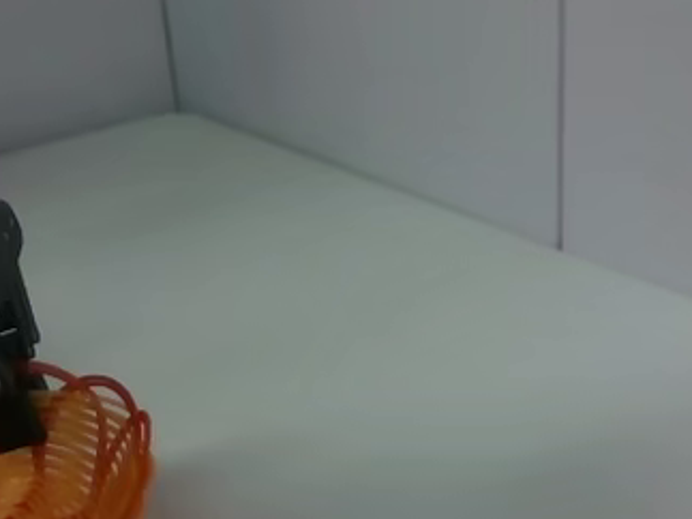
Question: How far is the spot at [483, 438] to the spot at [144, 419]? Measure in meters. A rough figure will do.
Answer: 0.13 meters

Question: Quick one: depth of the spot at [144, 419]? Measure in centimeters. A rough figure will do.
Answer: 43 centimeters

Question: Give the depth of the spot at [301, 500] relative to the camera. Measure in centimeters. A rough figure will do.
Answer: 45 centimeters

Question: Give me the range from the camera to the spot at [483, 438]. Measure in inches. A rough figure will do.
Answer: 19 inches

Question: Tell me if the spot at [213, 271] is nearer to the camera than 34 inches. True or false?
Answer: true

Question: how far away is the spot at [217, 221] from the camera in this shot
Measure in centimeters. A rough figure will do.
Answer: 71 centimeters

